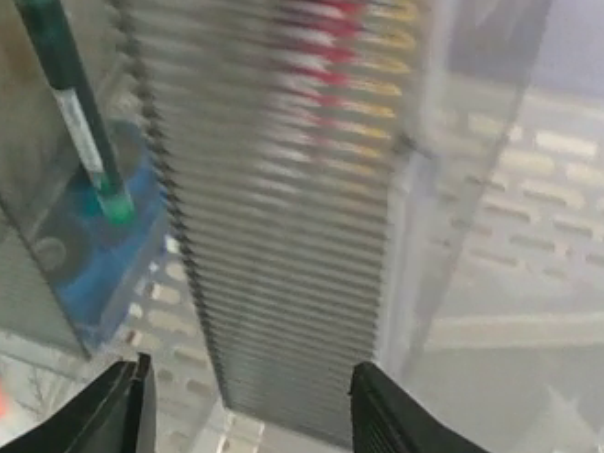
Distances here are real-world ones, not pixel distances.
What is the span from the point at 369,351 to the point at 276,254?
35 mm

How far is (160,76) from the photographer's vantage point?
0.131m

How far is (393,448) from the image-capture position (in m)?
0.098

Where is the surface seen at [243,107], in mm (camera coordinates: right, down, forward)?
(-10, -19, 131)

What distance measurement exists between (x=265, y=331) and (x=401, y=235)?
2.62 inches

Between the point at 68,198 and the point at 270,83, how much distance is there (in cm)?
21.0

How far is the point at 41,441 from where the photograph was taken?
3.80 inches

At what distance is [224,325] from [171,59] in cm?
9.0

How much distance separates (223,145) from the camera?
0.141 meters

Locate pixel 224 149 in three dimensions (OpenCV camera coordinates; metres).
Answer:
(-0.014, -0.014, 0.141)

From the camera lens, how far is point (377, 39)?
4.40 inches

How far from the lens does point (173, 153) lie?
0.487 feet

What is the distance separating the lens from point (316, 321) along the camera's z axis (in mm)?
179

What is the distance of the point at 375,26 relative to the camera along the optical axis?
0.361 ft

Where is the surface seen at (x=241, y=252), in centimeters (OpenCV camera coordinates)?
(-1.3, 0.6, 16.8)

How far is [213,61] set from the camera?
4.91 inches
